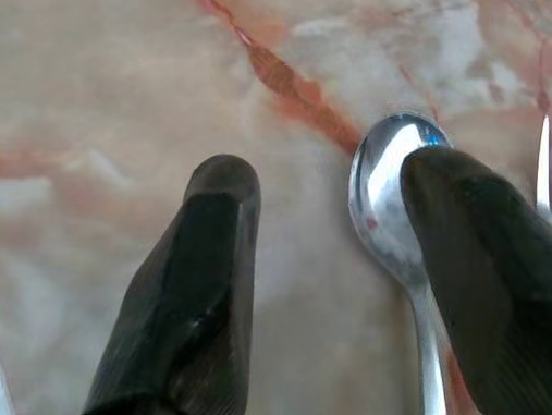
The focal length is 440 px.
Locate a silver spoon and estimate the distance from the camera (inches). column 391, row 180, 5.6 inches
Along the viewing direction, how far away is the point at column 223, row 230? About 2.6 inches
